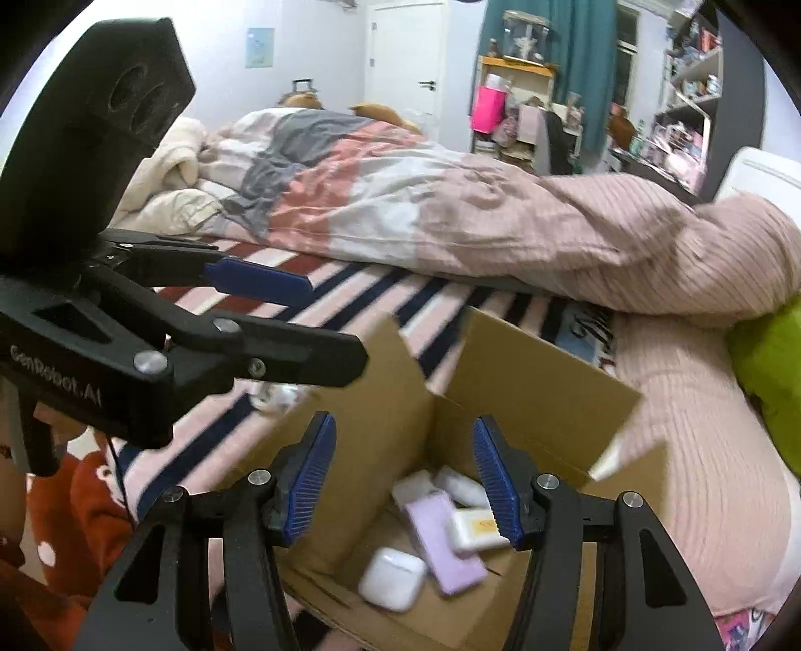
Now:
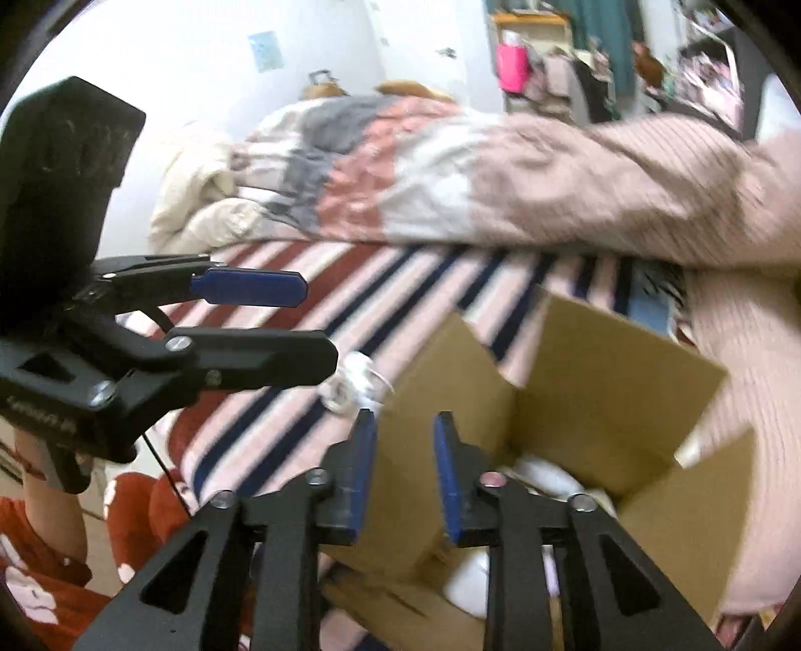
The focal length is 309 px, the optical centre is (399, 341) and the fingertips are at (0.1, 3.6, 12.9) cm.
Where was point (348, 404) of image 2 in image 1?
[272, 404]
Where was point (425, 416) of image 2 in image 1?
[356, 421]
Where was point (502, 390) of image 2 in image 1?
[426, 403]
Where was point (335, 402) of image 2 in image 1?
[262, 400]
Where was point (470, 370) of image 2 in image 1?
[399, 382]
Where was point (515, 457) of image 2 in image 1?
[436, 470]
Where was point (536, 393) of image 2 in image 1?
[456, 405]
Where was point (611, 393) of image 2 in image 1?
[527, 408]
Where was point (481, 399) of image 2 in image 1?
[406, 410]
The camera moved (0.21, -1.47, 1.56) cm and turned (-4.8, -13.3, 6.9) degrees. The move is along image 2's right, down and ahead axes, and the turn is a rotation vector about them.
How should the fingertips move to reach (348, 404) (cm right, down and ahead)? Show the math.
Same point in image 1: (272, 404)
Lens distortion: too large to triangulate
Depth by eye ≈ 32.3 cm
Right of the camera ≈ -5.5 cm
Down from the camera ≈ 6.8 cm
Offset = (right, down, depth) − fingertips = (-5.5, 6.8, 32.3) − (0.1, 3.6, 12.9) = (-5.6, 3.2, 19.4) cm
Is that point where the fingertips would close? no
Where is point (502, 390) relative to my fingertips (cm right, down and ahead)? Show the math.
Same point in image 1: (426, 403)
Lens distortion: too large to triangulate
Depth by eye ≈ 18.9 cm
Right of the camera ≈ 6.6 cm
Down from the camera ≈ 3.1 cm
Offset = (right, down, depth) − fingertips = (6.6, 3.1, 18.9) − (0.1, 3.6, 12.9) = (6.5, -0.5, 6.0) cm
Is that point where the fingertips would close? no
